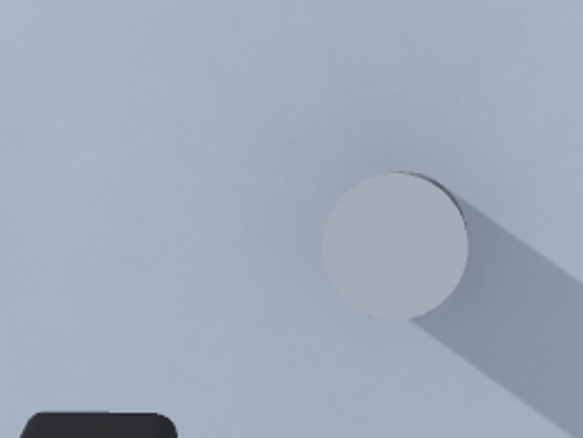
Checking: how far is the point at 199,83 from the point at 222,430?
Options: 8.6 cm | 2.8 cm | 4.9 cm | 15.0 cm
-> 4.9 cm
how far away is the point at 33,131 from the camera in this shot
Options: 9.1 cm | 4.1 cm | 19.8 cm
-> 19.8 cm
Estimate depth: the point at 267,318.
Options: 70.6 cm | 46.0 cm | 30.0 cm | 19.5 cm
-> 19.5 cm
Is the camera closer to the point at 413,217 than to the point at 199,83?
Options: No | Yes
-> Yes
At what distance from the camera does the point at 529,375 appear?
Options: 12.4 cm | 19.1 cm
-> 19.1 cm
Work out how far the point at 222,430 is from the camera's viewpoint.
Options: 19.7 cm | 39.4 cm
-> 19.7 cm
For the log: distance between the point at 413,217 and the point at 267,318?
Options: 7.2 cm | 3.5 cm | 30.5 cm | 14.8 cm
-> 3.5 cm
